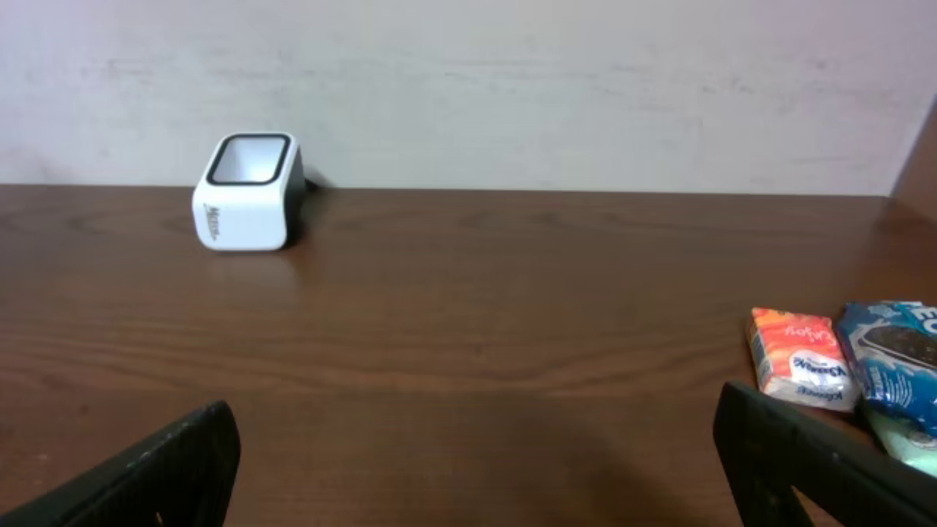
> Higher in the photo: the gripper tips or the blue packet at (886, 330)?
The blue packet at (886, 330)
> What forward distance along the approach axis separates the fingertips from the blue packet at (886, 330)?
7.4in
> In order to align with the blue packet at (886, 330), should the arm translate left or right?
Right
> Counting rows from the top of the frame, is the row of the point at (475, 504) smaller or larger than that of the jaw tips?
Larger
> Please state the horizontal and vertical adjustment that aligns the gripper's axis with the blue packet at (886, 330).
Right 10.6in / down 3.7in
